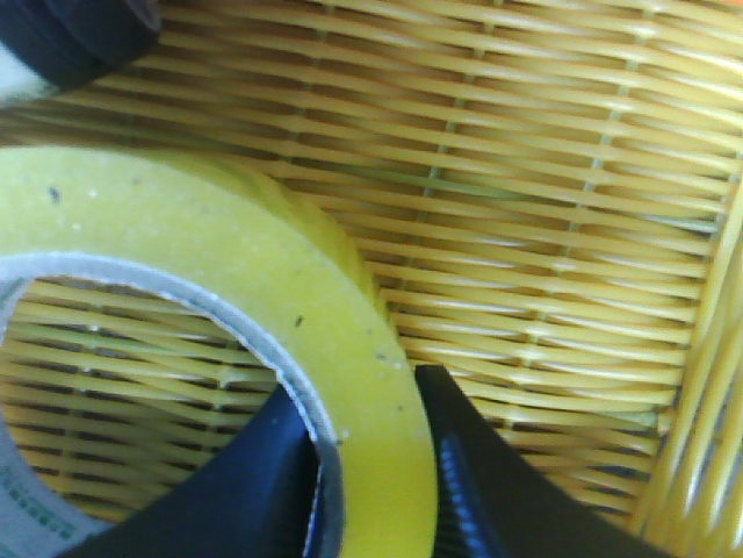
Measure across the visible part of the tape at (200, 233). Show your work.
Physical size: about 6.3 cm
Opposite edges: (45, 147), (436, 483)
Size in pixels = sqrt((436 - 45)^2 + (483 - 147)^2) = 516 px
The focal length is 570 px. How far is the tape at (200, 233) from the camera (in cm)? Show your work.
Distance = focal length * physical size / size in pixels = 570 * 6.3 / 516 = 7.0 cm
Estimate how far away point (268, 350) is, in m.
0.08
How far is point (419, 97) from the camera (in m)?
0.12
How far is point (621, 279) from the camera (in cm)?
12.9
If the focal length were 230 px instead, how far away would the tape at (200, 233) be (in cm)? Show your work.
Distance = focal length * physical size / size in pixels = 230 * 6.3 / 516 = 2.8 cm
